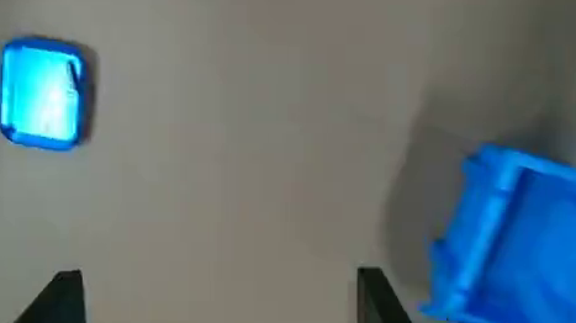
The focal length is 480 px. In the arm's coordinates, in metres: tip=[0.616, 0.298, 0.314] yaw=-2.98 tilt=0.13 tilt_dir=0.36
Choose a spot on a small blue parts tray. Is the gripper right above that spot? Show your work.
Small blue parts tray: pixel (45, 79)
Spot straight below the gripper: (285, 116)
Gap right in the picture ≈ -0.239 m
Gap up in the picture ≈ 0.037 m
Picture right, in the arm's axes = (cos(yaw), sin(yaw)) = (cos(-2.98), sin(-2.98)) = (-0.987, -0.161)
Picture up, in the arm's axes = (-sin(yaw), cos(yaw)) = (0.161, -0.987)
Move = gap right × picture right + gap up × picture up = -0.239 × (-0.987, -0.161) + 0.037 × (0.161, -0.987) = (0.242, 0.002) m
Goal = tip + move = (0.616, 0.298) + (0.242, 0.002) = (0.858, 0.300) m
Length of the move = √(0.242² + 0.002²) = 0.242 m
Lined up (within 0.02 m)? 0.242 ≥ 0.02, so no
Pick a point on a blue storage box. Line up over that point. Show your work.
Blue storage box: pixel (533, 250)
Spot straight below the gripper: (285, 116)
Gap right in the picture ≈ 0.233 m
Gap up in the picture ≈ -0.125 m
Picture right, in the arm's axes = (cos(yaw), sin(yaw)) = (cos(-2.98), sin(-2.98)) = (-0.987, -0.161)
Picture up, in the arm's axes = (-sin(yaw), cos(yaw)) = (0.161, -0.987)
Move = gap right × picture right + gap up × picture up = 0.233 × (-0.987, -0.161) + (-0.125) × (0.161, -0.987) = (-0.250, 0.086) m
Goal = tip + move = (0.616, 0.298) + (-0.250, 0.086) = (0.366, 0.384) m
Length of the move = √((-0.250)² + 0.086²) = 0.264 m
Lined up already (within 0.02 m)? 0.264 ≥ 0.02, so no
